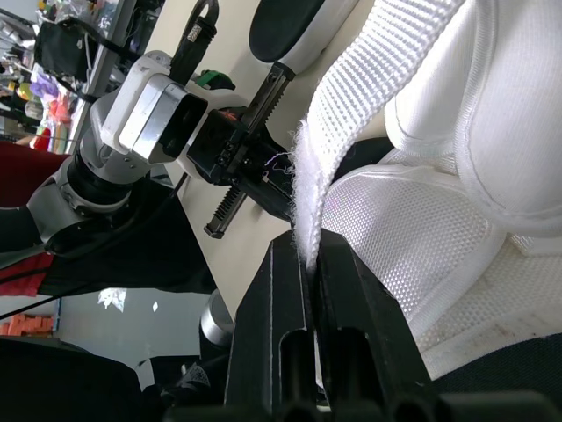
- the white strap at (352,105) depth estimate: 71 millimetres
- pixel (412,114) depth value: 151 millimetres
- the white strap at (352,105) to pixel (447,277) dist: 78 millimetres
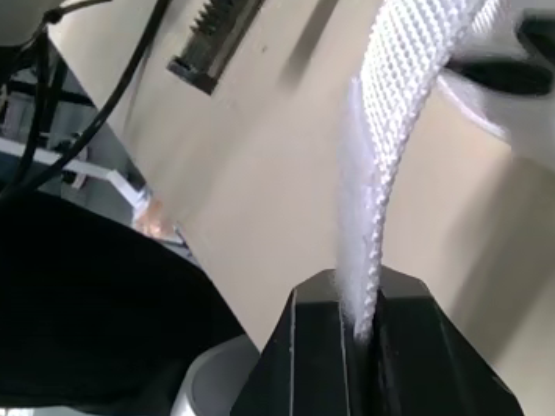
- pixel (275,279) depth estimate: 197 millimetres
- the strap at (404,124) depth value: 70 millimetres
- the strap at (404,124) to pixel (410,27) dist: 11 millimetres
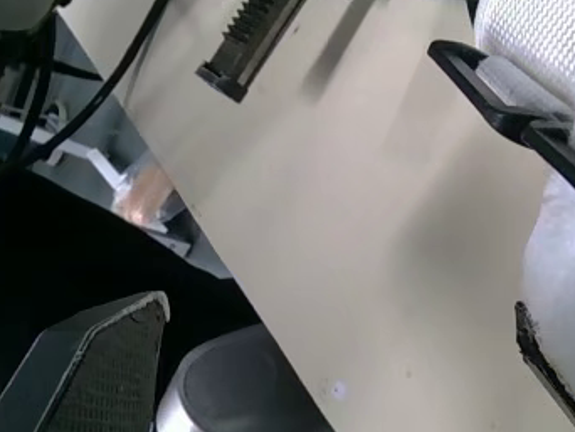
- pixel (416,259) depth estimate: 176 millimetres
- pixel (469,337) depth value: 158 millimetres
- pixel (242,385) to pixel (449,289) dist: 234 millimetres
